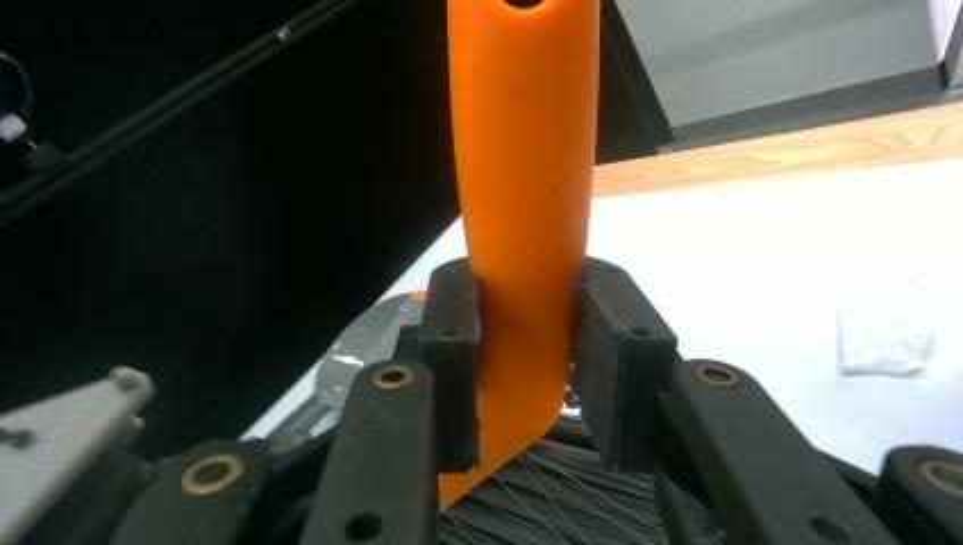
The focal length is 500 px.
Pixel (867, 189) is 0.000 m above the table.
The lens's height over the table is 0.213 m.
